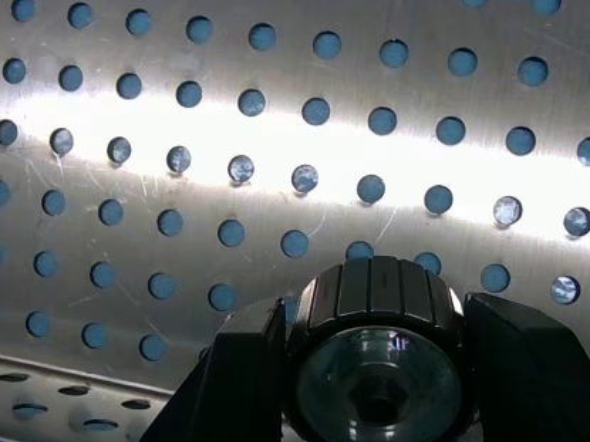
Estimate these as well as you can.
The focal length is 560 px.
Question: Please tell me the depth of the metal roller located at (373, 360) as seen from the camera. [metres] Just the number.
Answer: 0.091

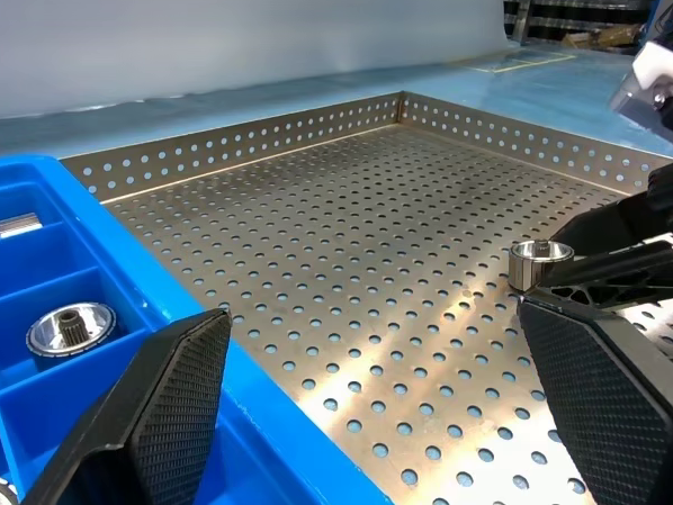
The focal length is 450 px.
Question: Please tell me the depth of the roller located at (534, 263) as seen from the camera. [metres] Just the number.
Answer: 0.269

